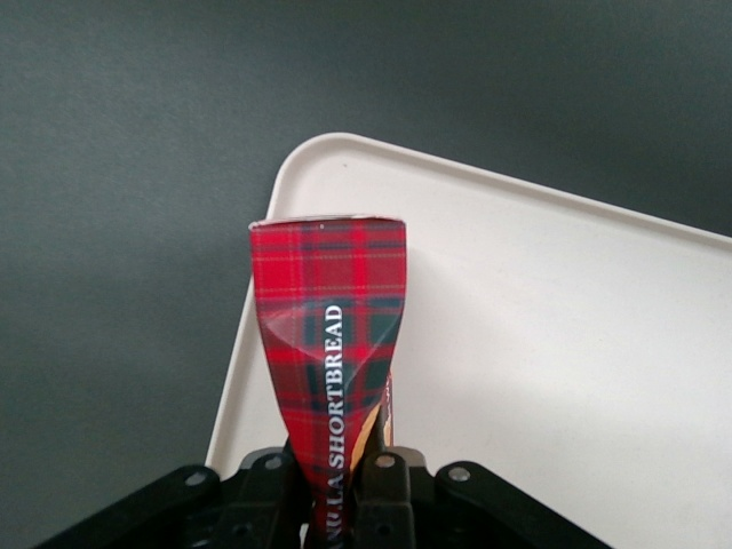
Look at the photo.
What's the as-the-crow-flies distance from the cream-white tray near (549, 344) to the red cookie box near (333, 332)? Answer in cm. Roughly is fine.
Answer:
18cm.
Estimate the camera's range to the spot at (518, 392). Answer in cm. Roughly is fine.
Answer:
25cm.
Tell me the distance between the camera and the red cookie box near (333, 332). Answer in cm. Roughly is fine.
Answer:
11cm.
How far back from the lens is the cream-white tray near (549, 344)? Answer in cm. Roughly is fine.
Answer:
25cm.
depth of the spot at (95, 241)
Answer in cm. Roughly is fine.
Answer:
23cm.
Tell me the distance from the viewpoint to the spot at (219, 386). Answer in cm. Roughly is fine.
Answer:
24cm.
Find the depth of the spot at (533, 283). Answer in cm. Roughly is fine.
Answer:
25cm.
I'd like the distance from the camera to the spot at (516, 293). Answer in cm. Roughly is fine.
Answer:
25cm.
